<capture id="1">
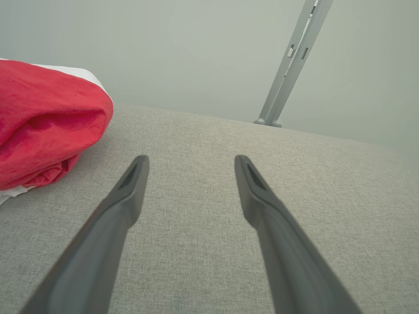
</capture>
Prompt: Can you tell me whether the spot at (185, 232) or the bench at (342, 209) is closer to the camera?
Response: the spot at (185, 232)

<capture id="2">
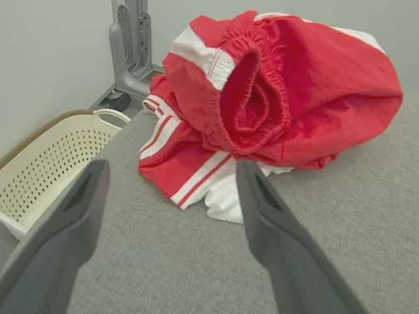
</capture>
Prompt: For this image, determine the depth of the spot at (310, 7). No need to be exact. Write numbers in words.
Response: seven hundred thirty-six millimetres

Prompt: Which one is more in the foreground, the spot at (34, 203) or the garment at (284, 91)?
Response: the garment at (284, 91)

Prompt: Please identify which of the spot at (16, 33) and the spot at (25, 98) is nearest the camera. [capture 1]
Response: the spot at (25, 98)

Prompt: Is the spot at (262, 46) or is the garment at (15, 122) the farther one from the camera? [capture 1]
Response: the spot at (262, 46)

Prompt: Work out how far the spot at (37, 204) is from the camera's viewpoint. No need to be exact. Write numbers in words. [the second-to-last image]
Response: one hundred ninety-eight millimetres

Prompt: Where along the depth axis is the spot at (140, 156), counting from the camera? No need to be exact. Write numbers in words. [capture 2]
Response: three hundred ten millimetres

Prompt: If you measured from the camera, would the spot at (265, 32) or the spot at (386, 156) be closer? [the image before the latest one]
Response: the spot at (386, 156)

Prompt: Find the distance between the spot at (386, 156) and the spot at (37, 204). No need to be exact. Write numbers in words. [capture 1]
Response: six hundred thirty millimetres

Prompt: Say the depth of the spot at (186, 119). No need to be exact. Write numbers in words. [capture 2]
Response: two hundred eighty-eight millimetres

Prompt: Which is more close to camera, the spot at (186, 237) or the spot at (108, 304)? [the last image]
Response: the spot at (108, 304)

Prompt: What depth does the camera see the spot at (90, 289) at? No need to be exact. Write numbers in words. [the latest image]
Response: two hundred thirty-four millimetres

